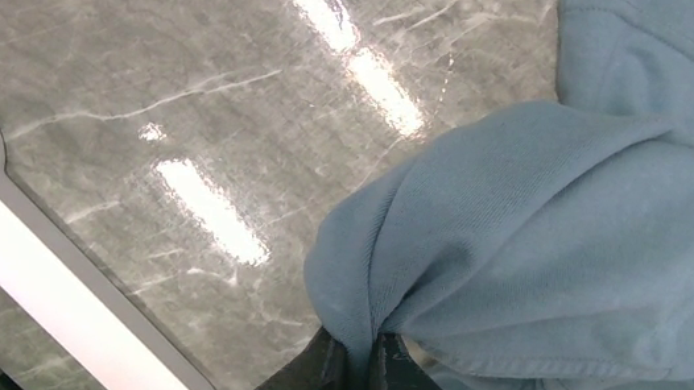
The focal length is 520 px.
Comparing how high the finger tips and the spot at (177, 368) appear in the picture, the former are higher.
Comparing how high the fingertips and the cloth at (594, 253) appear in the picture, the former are lower.
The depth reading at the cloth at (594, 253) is 0.195 m.
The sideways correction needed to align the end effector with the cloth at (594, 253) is 0.084 m right.
